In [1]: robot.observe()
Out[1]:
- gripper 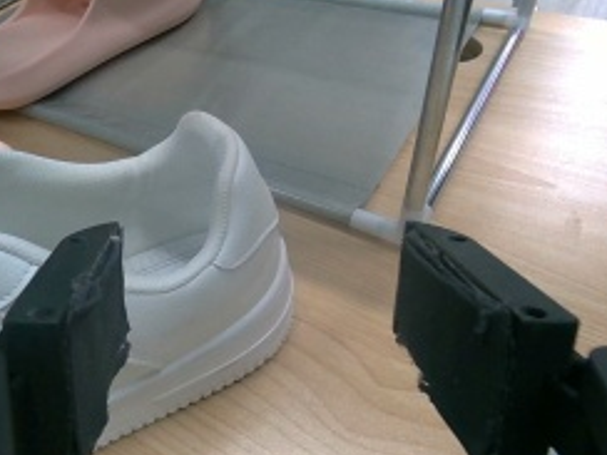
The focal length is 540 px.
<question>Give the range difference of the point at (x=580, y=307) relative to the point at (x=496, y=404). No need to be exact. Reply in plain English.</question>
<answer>That's about 8 in.</answer>
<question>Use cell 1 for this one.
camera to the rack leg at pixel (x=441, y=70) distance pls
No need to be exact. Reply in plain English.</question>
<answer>9 in from the camera.</answer>
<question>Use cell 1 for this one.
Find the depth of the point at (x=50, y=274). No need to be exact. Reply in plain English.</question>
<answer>It's 3 in away.</answer>
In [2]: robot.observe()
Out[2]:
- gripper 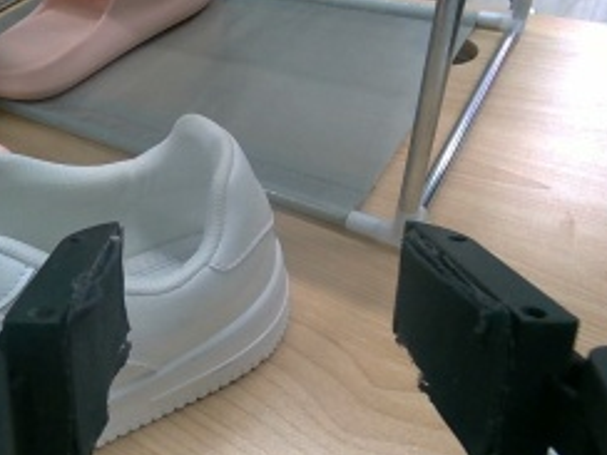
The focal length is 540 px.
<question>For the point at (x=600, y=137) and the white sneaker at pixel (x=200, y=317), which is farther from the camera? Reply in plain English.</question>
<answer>My answer is the point at (x=600, y=137).</answer>
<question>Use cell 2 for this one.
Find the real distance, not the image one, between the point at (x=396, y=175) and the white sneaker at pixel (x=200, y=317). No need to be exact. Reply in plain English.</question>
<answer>Close to 7 in.</answer>
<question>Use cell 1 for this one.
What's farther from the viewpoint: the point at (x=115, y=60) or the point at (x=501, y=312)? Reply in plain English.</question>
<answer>I'd go with the point at (x=115, y=60).</answer>
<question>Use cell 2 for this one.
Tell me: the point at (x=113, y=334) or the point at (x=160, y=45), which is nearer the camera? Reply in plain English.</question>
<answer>It looks like the point at (x=113, y=334) is nearer.</answer>
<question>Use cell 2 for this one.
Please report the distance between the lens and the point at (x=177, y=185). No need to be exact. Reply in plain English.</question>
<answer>The depth is 9 in.</answer>
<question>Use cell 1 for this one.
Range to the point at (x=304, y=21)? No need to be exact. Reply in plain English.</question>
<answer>About 18 in.</answer>
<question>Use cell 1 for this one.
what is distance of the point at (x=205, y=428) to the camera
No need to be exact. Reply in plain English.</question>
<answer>Roughly 9 in.</answer>
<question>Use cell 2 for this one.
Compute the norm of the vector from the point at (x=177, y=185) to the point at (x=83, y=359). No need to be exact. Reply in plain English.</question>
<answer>They're about 6 in apart.</answer>
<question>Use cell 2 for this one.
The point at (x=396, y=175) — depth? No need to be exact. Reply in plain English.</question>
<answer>That's 13 in.</answer>
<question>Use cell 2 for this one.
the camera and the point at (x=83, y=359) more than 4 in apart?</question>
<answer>No.</answer>
